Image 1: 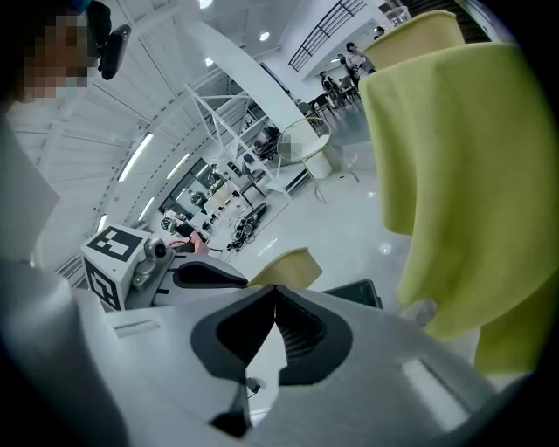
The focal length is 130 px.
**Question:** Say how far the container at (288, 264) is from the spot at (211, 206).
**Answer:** 9.7 feet or so.

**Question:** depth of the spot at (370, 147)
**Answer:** Estimated at 2.8 feet.

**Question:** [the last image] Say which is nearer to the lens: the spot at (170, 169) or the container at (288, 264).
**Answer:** The container at (288, 264), it seems.

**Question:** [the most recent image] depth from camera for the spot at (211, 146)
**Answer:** It's about 15.7 feet away.

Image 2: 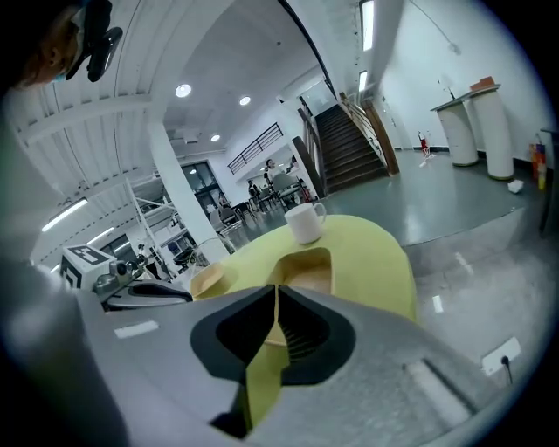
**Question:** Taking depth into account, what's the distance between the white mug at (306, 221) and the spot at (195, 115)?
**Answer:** About 23.3 feet.

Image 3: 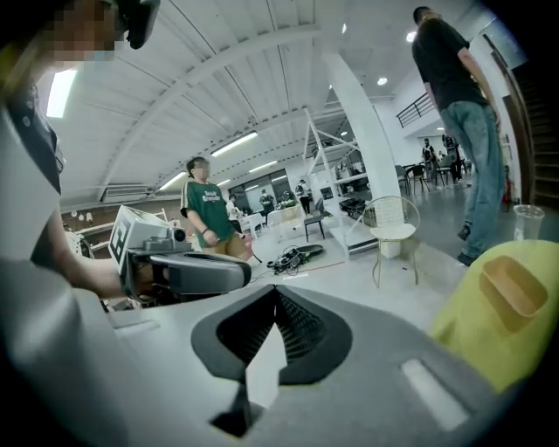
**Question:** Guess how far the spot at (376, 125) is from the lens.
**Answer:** Roughly 3.4 feet from the viewpoint.

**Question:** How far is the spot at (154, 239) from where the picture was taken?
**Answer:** Close to 0.4 feet.

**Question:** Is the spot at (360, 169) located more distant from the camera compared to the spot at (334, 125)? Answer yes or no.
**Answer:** yes

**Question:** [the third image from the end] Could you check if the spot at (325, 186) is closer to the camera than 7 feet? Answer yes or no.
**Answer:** yes

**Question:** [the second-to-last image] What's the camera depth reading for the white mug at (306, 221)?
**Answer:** 1.1 feet or so.

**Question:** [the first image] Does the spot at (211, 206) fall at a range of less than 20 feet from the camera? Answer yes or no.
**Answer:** yes

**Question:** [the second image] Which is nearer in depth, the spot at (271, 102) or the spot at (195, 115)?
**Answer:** The spot at (195, 115) is in front.

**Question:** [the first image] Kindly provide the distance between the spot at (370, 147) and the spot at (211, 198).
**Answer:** Close to 9.3 feet.

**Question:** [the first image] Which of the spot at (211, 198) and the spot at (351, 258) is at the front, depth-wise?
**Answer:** The spot at (351, 258), by the look of it.

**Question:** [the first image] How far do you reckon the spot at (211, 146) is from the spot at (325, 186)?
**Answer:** That's roughly 17.9 feet.

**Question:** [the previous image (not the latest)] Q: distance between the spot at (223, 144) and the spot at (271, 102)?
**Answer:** Around 12.4 feet, point to point.

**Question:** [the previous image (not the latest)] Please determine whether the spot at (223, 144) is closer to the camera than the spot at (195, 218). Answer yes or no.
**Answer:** no

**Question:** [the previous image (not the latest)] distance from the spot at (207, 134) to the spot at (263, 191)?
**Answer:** roughly 16.4 feet

